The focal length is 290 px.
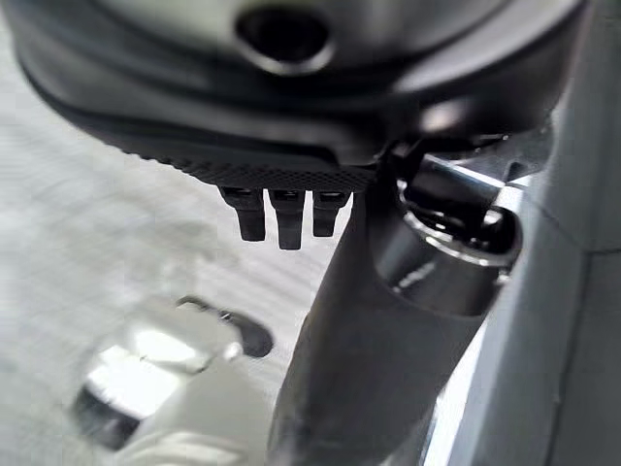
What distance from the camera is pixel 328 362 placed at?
0.09m

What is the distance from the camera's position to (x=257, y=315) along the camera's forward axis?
1.915 ft

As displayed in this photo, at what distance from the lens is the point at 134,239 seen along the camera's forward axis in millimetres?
507

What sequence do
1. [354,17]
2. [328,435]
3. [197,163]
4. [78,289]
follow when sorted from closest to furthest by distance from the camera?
[354,17] < [197,163] < [328,435] < [78,289]

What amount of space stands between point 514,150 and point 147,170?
58.4 centimetres

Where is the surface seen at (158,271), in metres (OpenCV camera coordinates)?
(-0.290, 0.044, 0.519)

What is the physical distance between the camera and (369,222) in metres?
0.07

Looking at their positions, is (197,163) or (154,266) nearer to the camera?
(197,163)

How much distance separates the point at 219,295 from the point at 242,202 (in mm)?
475

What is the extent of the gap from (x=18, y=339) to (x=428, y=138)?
639 mm

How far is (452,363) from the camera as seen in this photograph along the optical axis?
0.258ft

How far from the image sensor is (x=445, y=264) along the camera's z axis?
0.06 meters

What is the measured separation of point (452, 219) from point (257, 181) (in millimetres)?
49

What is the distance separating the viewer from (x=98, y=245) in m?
0.49

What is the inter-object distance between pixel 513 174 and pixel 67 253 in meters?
0.61

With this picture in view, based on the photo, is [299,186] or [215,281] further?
[215,281]

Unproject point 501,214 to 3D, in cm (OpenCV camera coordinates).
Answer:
(4.4, -0.8, 7.3)

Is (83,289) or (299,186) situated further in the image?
(83,289)

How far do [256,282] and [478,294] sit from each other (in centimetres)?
55.0

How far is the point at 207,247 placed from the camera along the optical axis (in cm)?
55.1

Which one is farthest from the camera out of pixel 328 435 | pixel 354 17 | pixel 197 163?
pixel 328 435

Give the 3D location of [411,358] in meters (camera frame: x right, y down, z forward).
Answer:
(0.023, 0.029, 0.076)

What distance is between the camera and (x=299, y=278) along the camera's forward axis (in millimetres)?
623
